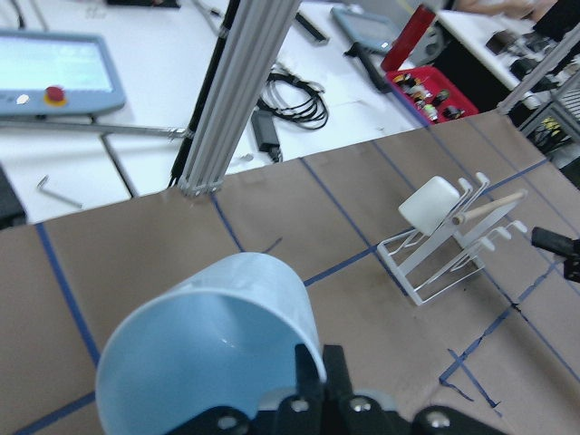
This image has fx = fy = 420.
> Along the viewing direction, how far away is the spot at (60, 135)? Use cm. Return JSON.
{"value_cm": 84.5}
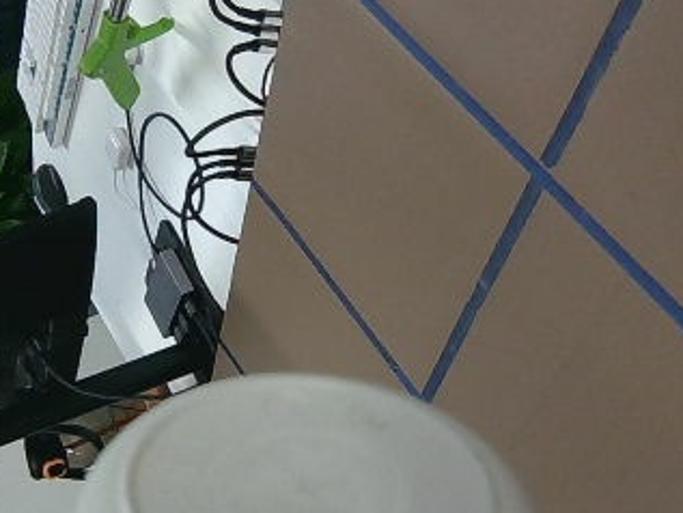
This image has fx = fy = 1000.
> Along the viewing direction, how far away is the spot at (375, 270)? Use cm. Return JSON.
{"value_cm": 72.5}
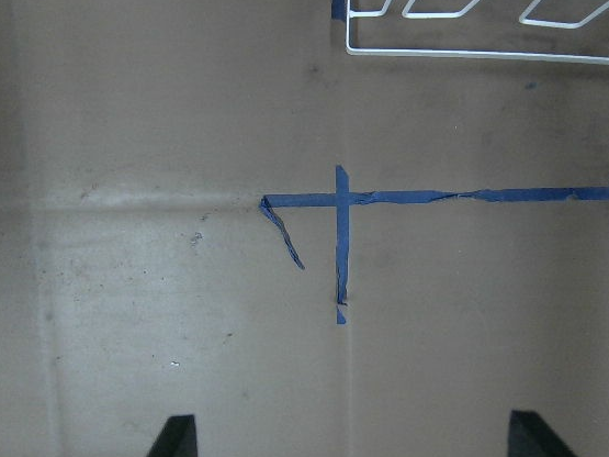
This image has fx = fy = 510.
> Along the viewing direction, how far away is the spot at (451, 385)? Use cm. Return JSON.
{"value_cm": 41.7}
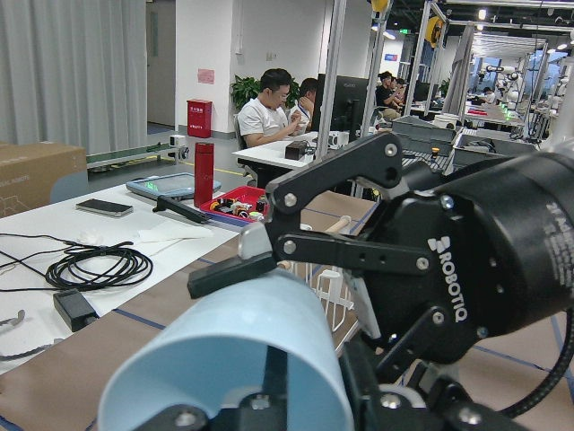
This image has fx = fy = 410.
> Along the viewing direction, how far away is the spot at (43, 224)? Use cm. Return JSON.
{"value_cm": 117.1}
